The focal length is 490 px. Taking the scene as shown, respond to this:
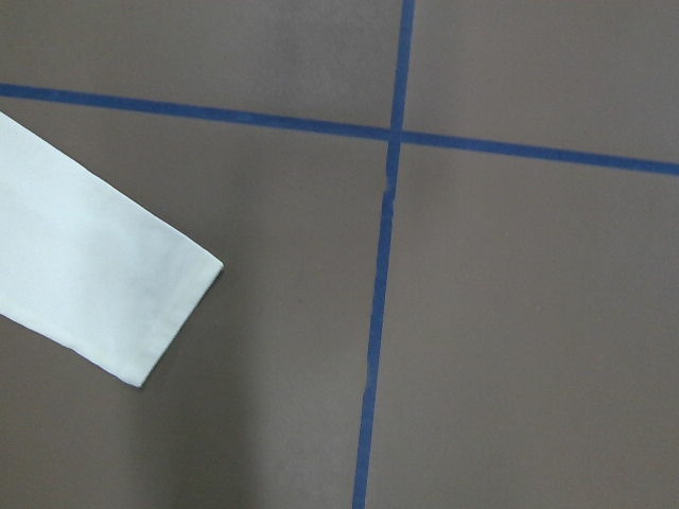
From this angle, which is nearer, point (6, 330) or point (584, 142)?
point (6, 330)

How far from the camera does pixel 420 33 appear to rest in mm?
399

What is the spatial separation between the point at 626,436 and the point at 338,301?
0.262 meters

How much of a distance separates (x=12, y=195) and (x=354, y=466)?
339 millimetres

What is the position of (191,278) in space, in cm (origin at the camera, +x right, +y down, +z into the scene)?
(-11.6, 2.0, 38.2)

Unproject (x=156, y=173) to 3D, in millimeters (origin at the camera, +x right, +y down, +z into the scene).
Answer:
(-144, -62, 383)

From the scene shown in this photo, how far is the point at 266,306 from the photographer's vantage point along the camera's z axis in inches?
15.21

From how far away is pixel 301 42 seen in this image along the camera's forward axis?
392 millimetres

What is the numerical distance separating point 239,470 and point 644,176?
0.407 meters

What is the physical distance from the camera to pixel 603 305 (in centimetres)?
40.4

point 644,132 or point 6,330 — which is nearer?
point 6,330

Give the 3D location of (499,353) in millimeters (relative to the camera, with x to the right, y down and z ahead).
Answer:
(128, 82, 397)

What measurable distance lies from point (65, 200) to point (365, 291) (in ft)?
0.798

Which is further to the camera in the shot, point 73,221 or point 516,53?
point 516,53

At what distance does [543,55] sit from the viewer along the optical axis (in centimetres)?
40.5

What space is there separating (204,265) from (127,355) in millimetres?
90

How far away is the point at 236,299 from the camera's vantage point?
0.385m

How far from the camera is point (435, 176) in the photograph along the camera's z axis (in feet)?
1.303

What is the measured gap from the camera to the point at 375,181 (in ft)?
1.293

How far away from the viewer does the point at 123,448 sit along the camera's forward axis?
37.7 centimetres

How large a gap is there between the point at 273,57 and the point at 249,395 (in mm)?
267
